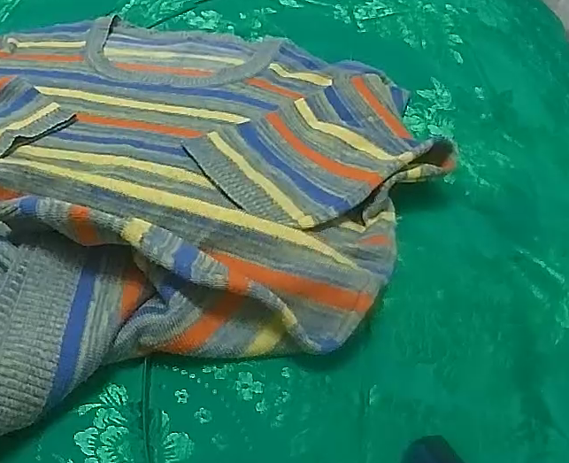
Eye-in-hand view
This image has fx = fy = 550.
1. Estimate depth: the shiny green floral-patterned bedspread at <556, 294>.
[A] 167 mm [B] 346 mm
B
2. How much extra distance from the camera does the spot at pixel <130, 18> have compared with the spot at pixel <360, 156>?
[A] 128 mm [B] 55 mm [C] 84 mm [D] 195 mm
A
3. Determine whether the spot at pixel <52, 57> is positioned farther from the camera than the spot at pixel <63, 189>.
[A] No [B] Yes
B
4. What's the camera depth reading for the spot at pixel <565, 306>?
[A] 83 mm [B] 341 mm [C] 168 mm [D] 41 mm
B
